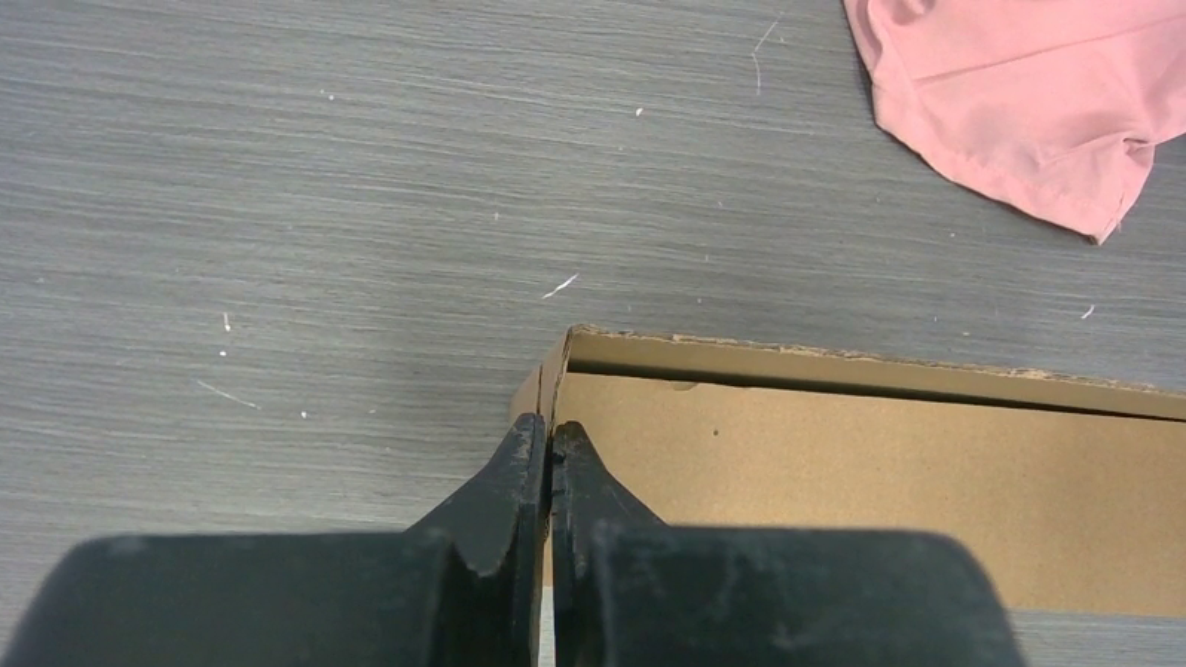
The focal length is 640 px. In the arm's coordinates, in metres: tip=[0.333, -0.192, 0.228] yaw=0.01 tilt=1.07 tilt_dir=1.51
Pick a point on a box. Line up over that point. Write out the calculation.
Box: pixel (754, 434)
Spot straight below the gripper: (497, 466)
Offset right in the image ≈ 0.064 m
Offset up in the image ≈ 0.003 m
Image right, in the arm's axes = (cos(yaw), sin(yaw)) = (cos(0.01), sin(0.01)) = (1.000, 0.010)
Image up, in the arm's axes = (-sin(yaw), cos(yaw)) = (-0.010, 1.000)
Move = offset right · image right + offset up · image up = 0.064 · (1.000, 0.010) + 0.003 · (-0.010, 1.000) = (0.064, 0.004) m
Goal = tip + move = (0.333, -0.192) + (0.064, 0.004) = (0.397, -0.188) m
Distance to move = √(0.064² + 0.004²) = 0.064 m
Lined up before moving (within 0.02 m)? 0.064 ≥ 0.02, so no
